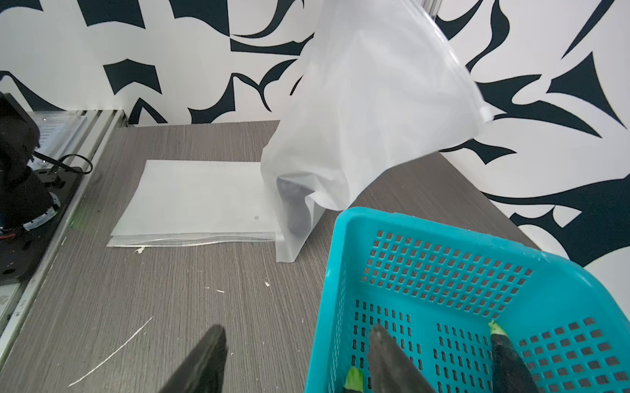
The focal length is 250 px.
Comparing how far the surface at [409, 230] and the surface at [65, 152] are from the camera, the farther is the surface at [65, 152].
The surface at [554, 379] appears at a camera distance of 25.1cm.
Of the surface at [160, 107] and the surface at [150, 387], the camera is closer to the surface at [150, 387].
The straight-line distance between the surface at [554, 379] and the eggplant at [515, 377] is 3.7cm.
The distance from the camera to the eggplant at [515, 377] comes out to 25.0cm.
The distance separating the surface at [65, 152] and the surface at [409, 230] is roughly 58.2cm.
In the real scene, the surface at [131, 360] and the surface at [531, 280] are separated by 42.5cm, point to point.
The distance between the lens and the surface at [131, 360] is 24.5cm.
